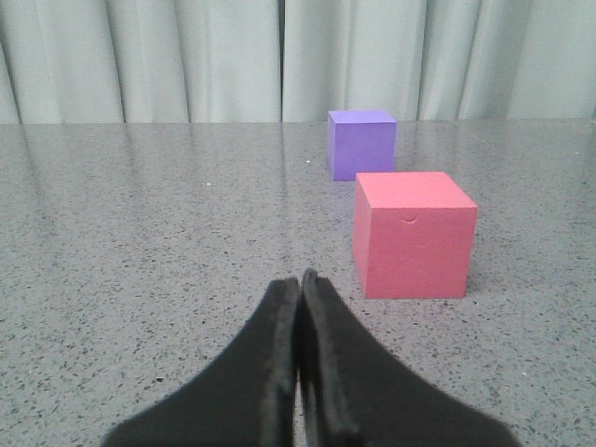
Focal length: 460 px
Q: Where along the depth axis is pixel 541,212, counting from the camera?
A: That's 15.3 inches.
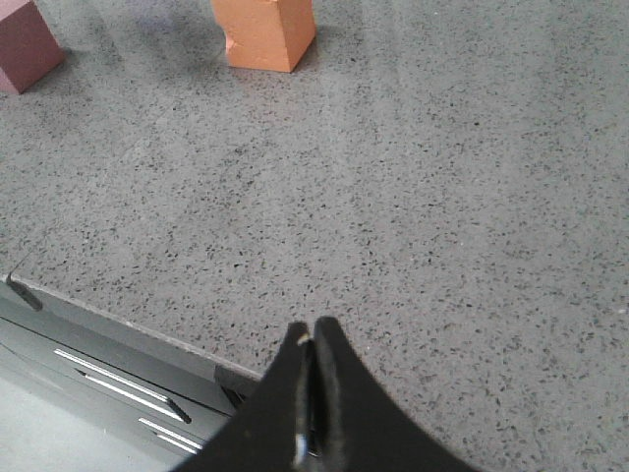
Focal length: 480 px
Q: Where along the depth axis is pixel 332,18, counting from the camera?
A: That's 18.1 inches.
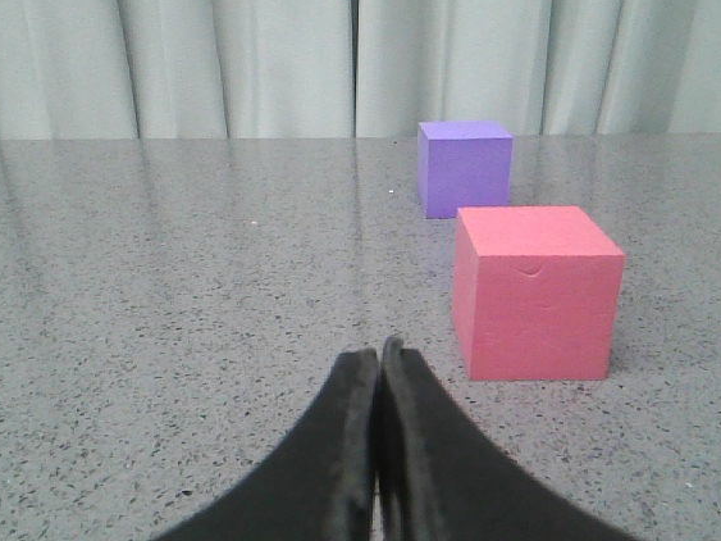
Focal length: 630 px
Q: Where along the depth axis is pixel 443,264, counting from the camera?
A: That's 15.2 inches.
